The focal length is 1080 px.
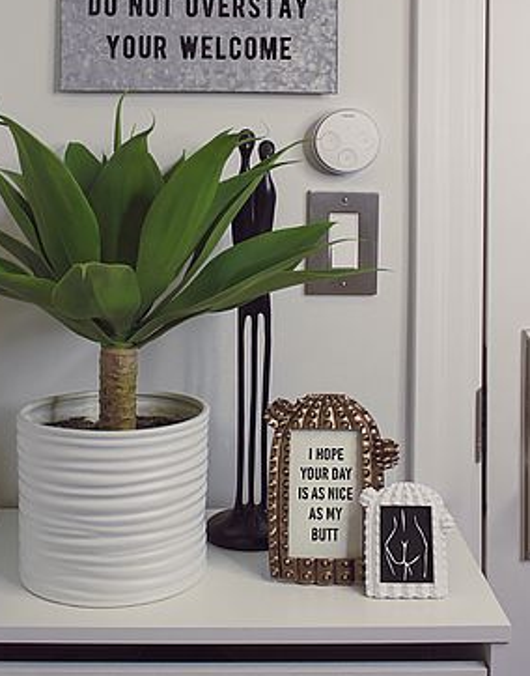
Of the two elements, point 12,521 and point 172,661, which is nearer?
point 172,661

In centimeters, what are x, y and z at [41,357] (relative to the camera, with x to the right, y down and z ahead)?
(-28, 2, 136)

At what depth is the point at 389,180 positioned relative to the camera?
1.34 meters

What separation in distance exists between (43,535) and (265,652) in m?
0.25

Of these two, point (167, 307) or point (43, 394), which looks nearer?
point (167, 307)

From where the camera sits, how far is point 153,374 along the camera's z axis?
1355mm

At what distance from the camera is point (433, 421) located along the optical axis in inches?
53.4

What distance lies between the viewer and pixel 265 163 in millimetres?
1081

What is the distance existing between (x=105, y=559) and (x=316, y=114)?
2.00ft

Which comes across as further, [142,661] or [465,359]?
[465,359]

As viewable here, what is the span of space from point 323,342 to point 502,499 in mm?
304

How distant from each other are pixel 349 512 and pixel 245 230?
333mm

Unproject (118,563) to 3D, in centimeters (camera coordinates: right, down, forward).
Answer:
(-14, 22, 104)

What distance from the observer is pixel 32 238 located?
3.65 ft

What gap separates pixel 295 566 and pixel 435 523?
15 centimetres

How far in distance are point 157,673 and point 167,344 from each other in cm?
46

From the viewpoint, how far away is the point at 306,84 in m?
1.32

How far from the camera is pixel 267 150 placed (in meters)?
1.25

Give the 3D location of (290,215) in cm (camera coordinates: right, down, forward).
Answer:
(3, -15, 134)

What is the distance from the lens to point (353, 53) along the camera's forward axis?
4.38ft

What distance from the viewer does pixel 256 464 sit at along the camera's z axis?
4.48 feet
